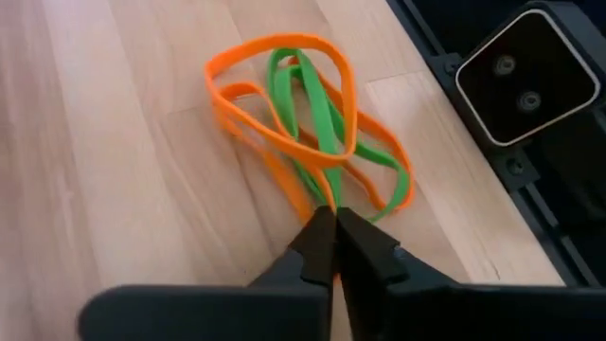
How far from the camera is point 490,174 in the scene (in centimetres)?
14.3

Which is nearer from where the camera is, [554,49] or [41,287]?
[41,287]

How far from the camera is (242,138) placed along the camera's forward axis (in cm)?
11.5

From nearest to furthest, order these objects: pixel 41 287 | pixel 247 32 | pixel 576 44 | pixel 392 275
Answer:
1. pixel 392 275
2. pixel 41 287
3. pixel 576 44
4. pixel 247 32

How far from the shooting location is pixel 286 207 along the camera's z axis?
0.111m

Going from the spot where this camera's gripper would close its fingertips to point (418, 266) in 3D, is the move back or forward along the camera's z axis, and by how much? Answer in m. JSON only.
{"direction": "back", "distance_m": 0.044}

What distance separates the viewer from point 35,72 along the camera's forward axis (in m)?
0.106

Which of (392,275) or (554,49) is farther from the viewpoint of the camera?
(554,49)

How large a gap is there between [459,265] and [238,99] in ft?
0.360

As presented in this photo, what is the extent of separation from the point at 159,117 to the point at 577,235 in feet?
0.615

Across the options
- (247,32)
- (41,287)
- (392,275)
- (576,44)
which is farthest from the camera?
(247,32)

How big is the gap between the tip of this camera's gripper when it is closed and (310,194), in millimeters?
14

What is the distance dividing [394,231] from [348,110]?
5.0 centimetres

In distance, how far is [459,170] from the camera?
0.139 metres

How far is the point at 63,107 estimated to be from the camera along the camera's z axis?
104 millimetres

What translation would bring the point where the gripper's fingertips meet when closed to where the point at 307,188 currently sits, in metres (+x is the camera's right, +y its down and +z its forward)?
(-0.010, -0.014, 0.004)

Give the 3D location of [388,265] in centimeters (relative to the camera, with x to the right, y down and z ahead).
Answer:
(1.8, 2.0, 6.6)

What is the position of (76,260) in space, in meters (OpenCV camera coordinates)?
(-0.067, 0.025, 0.088)

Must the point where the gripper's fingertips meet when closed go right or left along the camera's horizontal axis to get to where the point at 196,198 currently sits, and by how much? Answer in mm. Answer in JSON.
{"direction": "left", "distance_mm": 47}

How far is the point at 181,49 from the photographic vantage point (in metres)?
0.125

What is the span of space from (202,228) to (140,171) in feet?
0.093

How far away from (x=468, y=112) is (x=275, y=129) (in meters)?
0.094

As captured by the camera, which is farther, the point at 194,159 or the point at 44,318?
the point at 194,159

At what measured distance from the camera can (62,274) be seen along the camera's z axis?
8.6 centimetres

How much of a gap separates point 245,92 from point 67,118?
62 millimetres

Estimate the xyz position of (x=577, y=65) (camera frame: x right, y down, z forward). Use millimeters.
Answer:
(94, -37, 106)

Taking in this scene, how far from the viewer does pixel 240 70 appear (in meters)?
0.128
